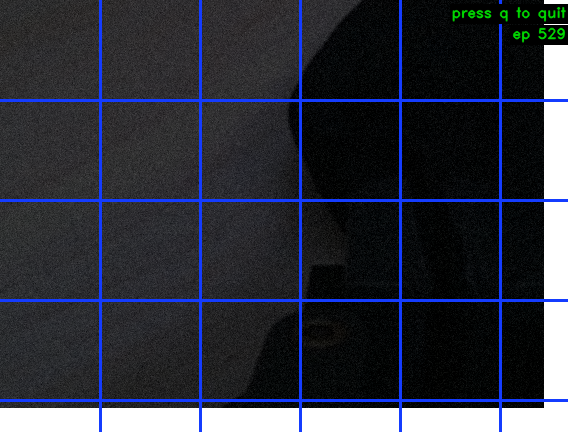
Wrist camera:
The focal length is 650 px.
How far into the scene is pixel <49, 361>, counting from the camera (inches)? About 4.2 inches
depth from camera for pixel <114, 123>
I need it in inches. About 4.8 inches
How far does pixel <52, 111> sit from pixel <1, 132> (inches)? About 0.4 inches
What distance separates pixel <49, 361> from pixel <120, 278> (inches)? About 0.6 inches
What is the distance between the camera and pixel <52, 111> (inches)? About 4.9 inches
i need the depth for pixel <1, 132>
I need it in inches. About 4.8 inches
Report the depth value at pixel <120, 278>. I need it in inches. About 4.4 inches
